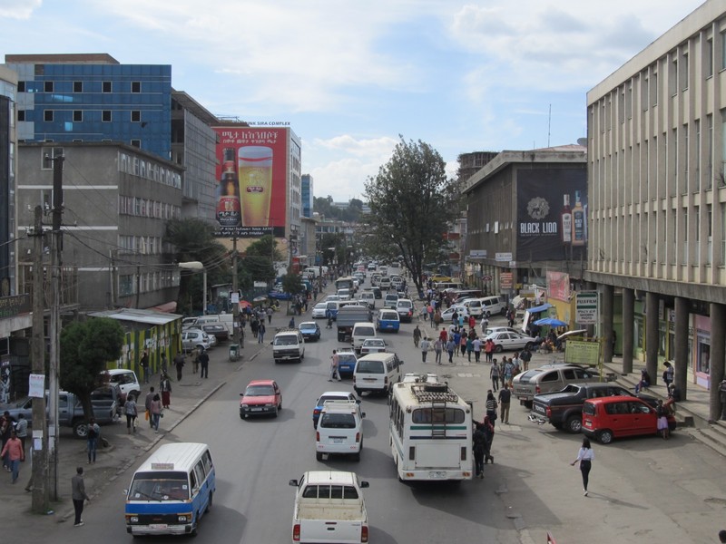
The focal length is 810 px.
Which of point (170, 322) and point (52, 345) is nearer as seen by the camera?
point (52, 345)

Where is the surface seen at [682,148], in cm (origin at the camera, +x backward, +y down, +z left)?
(-2969, -452, -1167)

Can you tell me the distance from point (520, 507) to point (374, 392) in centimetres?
1621

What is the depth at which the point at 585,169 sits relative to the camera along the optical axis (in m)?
69.3

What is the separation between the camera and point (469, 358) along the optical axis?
155 feet

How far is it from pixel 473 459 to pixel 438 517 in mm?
3249

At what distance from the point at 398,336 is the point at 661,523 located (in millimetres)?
41444

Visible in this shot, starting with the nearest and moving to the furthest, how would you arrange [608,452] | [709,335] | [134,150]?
1. [608,452]
2. [709,335]
3. [134,150]

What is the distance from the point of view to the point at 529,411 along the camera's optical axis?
105 feet

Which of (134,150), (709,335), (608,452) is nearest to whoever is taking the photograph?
(608,452)

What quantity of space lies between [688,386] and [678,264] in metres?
5.82

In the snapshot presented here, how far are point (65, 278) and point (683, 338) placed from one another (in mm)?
33829

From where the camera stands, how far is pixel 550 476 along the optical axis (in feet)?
73.2

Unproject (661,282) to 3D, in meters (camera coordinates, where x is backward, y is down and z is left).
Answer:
(-31.52, 0.40, -11.55)

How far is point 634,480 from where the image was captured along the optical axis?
2153 cm

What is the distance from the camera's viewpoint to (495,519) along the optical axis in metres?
18.5

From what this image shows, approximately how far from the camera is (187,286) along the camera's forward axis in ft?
231

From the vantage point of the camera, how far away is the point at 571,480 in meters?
21.7

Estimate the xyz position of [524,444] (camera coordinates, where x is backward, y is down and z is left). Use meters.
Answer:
(-26.30, 5.59, -5.21)

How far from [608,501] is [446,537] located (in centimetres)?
484

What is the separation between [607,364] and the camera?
40094mm

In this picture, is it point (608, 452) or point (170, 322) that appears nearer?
point (608, 452)

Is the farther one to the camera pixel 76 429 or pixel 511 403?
pixel 511 403
